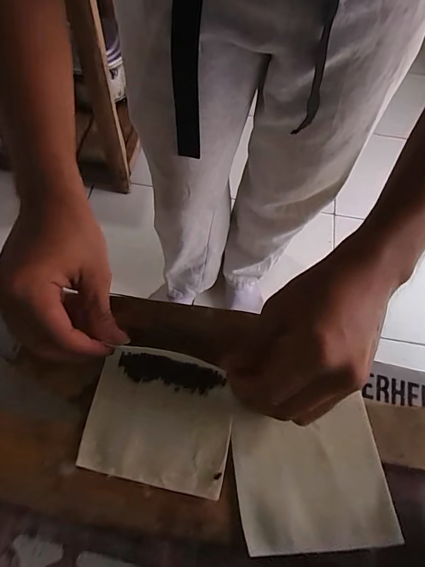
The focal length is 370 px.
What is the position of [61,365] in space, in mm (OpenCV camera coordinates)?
(-119, 64, 290)

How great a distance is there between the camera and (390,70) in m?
0.450

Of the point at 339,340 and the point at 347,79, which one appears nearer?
the point at 339,340

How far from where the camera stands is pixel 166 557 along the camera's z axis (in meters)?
0.236

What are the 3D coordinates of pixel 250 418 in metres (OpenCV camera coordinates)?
(0.028, 0.098, 0.270)

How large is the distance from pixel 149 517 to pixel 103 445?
0.056m

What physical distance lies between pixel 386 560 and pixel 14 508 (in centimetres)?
24.8

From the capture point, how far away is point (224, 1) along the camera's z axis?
1.285ft

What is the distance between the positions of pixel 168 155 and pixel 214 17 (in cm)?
17.9

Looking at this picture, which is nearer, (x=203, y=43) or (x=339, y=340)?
(x=339, y=340)

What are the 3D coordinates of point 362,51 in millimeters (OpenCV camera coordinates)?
(172, -267, 424)

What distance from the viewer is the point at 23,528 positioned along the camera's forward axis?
9.57 inches

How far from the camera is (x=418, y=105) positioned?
97.1 centimetres

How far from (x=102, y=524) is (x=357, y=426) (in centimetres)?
18.8

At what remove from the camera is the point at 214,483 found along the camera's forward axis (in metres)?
0.246

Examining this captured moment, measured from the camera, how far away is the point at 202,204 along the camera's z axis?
632mm

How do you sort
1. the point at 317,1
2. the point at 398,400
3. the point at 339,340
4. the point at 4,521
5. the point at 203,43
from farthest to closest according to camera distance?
the point at 203,43 > the point at 317,1 > the point at 398,400 > the point at 4,521 > the point at 339,340

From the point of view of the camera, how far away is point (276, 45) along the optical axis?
41.8 cm

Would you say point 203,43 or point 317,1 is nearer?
point 317,1

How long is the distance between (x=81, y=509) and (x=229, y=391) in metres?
0.125

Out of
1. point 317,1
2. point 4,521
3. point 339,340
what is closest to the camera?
point 339,340

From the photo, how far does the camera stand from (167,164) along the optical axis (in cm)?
54.5

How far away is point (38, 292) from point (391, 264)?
23.3 centimetres
